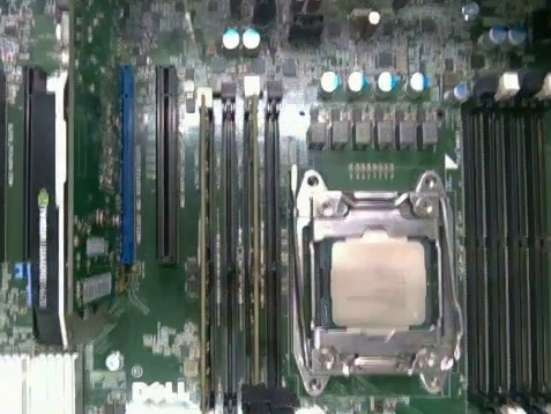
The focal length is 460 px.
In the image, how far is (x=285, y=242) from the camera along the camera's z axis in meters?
0.21

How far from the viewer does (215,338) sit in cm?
20.5

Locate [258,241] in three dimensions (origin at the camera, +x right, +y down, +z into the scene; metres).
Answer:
(-0.008, 0.016, 0.212)

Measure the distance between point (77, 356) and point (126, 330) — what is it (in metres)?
0.03

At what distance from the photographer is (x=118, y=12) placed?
196 mm

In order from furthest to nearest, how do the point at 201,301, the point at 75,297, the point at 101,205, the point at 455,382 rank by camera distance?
the point at 455,382, the point at 201,301, the point at 101,205, the point at 75,297

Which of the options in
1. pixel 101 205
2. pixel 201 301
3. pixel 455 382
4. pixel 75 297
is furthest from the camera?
pixel 455 382

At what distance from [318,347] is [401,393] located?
0.150ft

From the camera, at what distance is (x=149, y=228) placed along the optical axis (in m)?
0.21

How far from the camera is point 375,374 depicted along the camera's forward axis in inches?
8.24

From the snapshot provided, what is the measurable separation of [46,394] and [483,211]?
8.56 inches

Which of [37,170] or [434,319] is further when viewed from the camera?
[434,319]

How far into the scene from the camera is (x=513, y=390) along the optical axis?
213mm

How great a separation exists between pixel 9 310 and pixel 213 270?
0.317ft

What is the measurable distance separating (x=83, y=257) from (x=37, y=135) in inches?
1.64

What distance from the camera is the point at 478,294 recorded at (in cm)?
21.9

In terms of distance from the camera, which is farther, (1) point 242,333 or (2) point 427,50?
(2) point 427,50

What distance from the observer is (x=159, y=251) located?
0.668 ft

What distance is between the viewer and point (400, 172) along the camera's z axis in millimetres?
222

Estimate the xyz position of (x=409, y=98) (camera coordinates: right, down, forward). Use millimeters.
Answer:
(63, -51, 225)

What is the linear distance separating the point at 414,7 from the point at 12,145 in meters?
0.20

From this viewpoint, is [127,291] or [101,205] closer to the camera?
[101,205]

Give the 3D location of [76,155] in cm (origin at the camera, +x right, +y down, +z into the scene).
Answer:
(-6.4, -1.7, 14.4)
